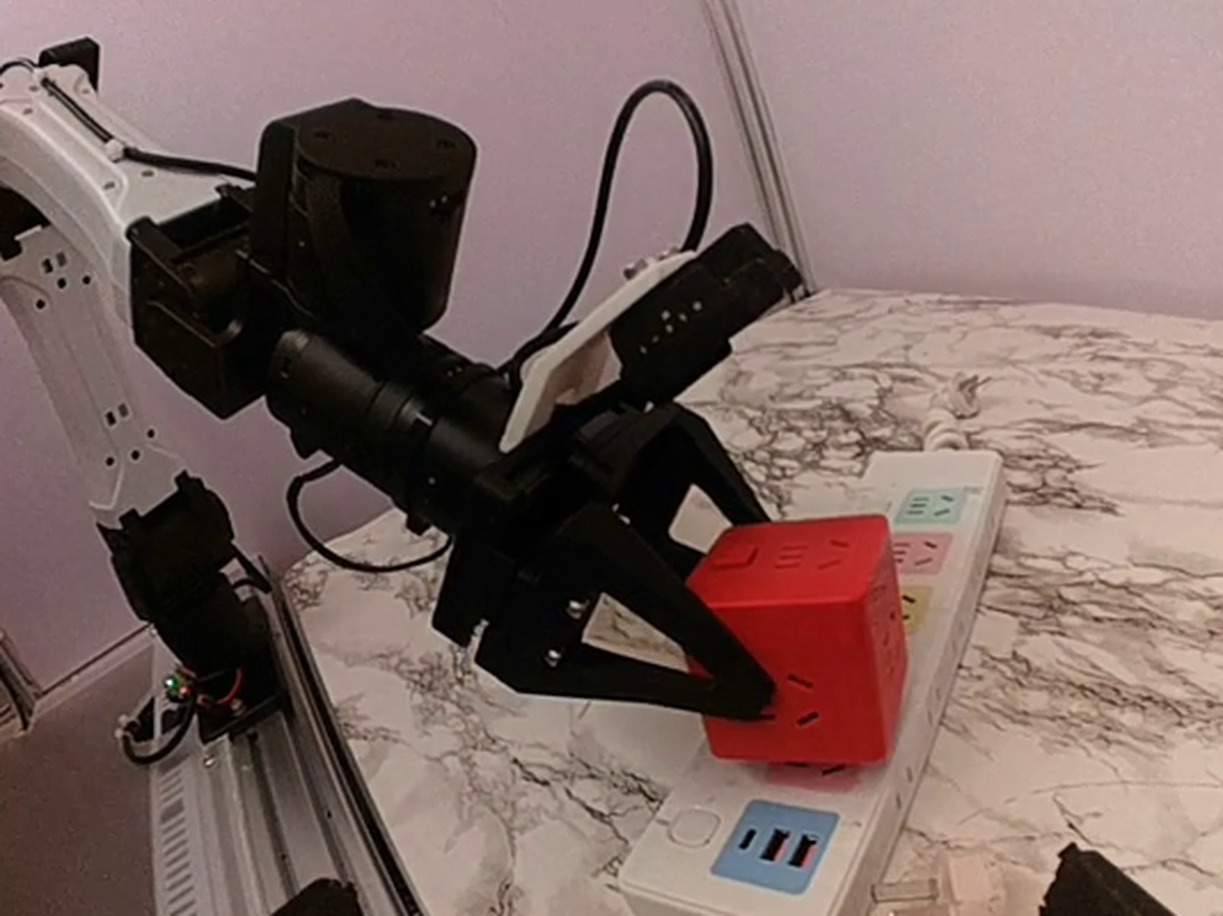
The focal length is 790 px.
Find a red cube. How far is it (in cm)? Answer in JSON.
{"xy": [807, 594], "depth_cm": 21.7}
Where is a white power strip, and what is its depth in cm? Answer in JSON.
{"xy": [756, 866], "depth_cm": 23.7}
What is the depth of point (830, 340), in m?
0.77
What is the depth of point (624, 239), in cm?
86.9
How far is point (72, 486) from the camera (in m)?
0.59
